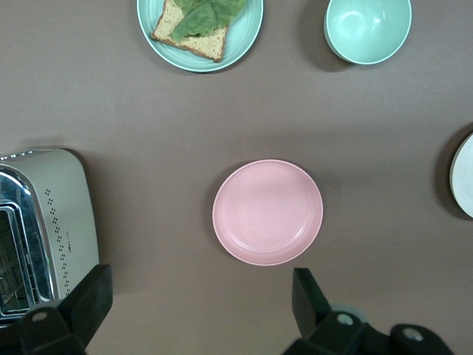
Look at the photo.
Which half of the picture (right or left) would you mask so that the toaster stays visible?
Right

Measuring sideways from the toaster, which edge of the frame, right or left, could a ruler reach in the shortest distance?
Left

